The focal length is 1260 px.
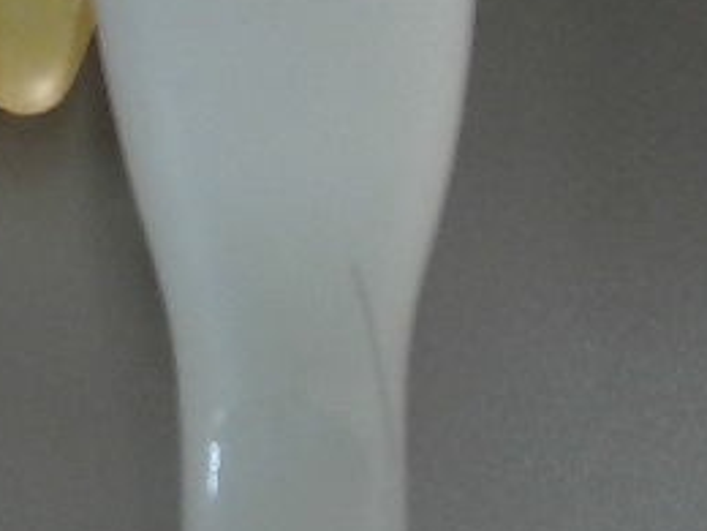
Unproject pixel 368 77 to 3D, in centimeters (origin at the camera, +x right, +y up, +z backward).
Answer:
(0.2, 1.8, -12.3)

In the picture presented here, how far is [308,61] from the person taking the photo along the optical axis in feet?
0.40

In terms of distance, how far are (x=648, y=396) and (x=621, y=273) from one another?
2.2 centimetres

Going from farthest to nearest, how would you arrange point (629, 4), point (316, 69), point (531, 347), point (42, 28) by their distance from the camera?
point (531, 347) > point (629, 4) > point (42, 28) > point (316, 69)

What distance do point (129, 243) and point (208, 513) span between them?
0.09 metres

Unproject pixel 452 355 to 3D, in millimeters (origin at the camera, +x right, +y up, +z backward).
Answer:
(16, -15, -216)

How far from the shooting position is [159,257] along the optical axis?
13.1 cm

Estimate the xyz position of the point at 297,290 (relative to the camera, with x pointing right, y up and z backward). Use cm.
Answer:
(-0.6, -0.2, -12.7)

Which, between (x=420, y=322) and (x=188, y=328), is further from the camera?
(x=420, y=322)

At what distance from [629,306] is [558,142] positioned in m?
0.03

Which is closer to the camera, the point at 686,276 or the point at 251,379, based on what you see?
the point at 251,379

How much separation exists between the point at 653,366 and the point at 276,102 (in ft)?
0.36

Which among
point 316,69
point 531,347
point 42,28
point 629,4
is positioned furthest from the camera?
point 531,347

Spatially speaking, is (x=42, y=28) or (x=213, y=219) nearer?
(x=213, y=219)

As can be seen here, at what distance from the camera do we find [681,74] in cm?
19.0

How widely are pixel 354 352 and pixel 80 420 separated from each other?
116 millimetres

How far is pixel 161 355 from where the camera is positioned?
224mm

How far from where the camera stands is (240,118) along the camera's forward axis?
122 mm

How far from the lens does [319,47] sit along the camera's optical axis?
12.1cm

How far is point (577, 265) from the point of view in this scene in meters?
0.21

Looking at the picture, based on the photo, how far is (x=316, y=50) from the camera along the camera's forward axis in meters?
0.12

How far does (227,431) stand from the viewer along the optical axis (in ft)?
0.43

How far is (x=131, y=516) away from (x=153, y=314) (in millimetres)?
43
